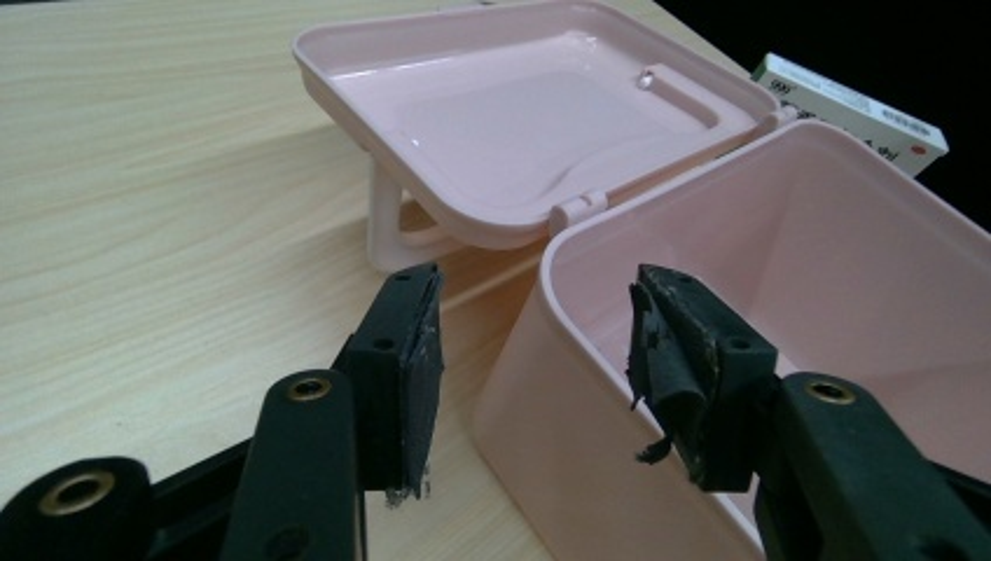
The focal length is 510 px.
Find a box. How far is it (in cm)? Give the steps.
Position in the image: (903, 139)
Endpoints: (758, 68), (936, 157)
Apparent size = sqrt((936 - 758)^2 + (157 - 68)^2) = 199 px
True size ≈ 14.3 cm
Distance = focal length * true size / apparent size = 510 * 14.3 / 199 = 36.6 cm
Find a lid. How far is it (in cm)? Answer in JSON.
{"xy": [524, 108], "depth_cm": 26.5}
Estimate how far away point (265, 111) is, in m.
0.34
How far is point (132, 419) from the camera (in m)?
0.21
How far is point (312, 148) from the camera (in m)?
0.33
